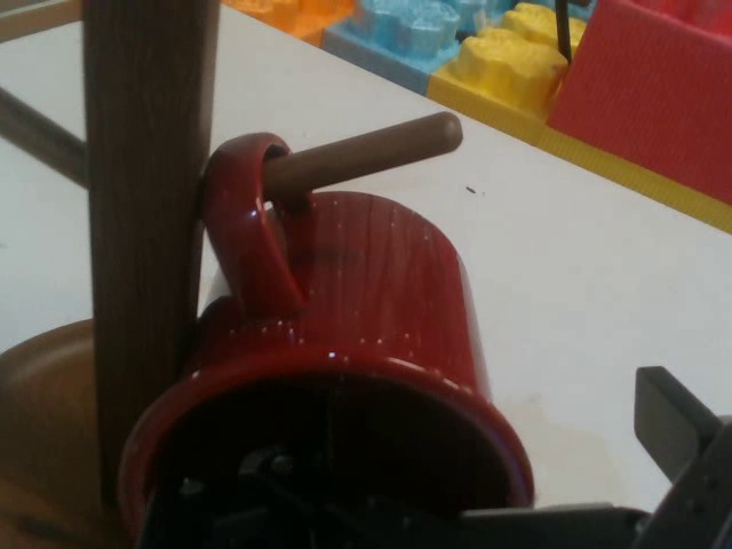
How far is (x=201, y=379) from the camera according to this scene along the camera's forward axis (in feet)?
0.494

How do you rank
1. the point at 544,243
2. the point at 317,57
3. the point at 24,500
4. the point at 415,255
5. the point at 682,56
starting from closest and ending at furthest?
the point at 415,255
the point at 24,500
the point at 544,243
the point at 317,57
the point at 682,56

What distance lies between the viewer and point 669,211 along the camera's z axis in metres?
0.496

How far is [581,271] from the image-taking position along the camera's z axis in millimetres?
418

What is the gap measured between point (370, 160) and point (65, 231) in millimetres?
241

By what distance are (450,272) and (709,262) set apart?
32.4 cm

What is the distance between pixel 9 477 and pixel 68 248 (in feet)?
0.445

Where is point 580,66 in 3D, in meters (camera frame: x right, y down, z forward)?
(0.224, -0.217, 0.732)

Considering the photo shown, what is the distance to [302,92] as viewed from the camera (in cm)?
51.5

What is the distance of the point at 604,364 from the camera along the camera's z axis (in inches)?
14.17

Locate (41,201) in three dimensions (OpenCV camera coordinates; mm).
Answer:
(-168, -37, 361)

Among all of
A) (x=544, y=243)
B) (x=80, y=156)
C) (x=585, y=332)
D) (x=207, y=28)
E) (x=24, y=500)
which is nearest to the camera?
(x=207, y=28)

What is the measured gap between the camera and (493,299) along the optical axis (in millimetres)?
381

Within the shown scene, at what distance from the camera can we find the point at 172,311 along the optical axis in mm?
179

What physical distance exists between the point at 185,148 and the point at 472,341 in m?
0.086

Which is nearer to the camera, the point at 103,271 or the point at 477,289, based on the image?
the point at 103,271

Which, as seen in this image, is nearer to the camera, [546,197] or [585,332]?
[585,332]

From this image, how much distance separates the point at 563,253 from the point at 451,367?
292mm

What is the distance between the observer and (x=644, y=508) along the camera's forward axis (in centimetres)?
30.1

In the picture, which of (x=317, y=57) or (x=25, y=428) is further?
(x=317, y=57)

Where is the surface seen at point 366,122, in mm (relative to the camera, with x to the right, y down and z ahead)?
(0, -109, 501)

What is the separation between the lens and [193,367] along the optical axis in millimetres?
159

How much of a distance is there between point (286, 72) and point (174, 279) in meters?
0.392
